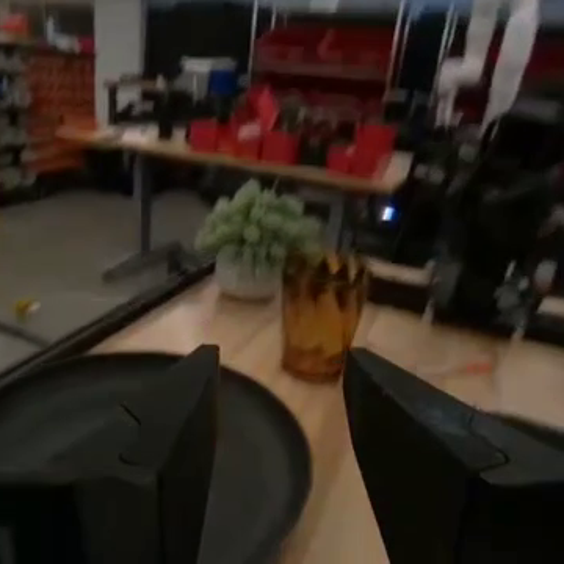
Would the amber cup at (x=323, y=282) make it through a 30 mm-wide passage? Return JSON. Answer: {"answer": false}
